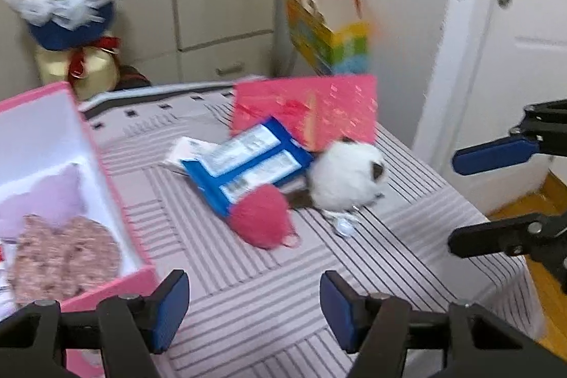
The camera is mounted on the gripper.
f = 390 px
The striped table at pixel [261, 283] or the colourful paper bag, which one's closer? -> striped table
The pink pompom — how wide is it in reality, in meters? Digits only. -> 0.058
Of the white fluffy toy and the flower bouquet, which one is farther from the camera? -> flower bouquet
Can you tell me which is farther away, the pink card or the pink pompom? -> pink card
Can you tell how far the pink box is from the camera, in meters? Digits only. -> 0.410
